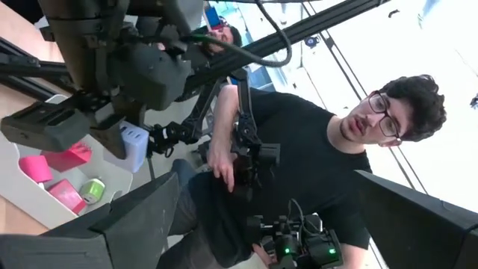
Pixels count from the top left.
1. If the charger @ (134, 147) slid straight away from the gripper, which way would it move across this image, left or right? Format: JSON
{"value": "left"}
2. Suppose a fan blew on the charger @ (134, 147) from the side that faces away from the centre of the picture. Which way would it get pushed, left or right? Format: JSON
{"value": "right"}
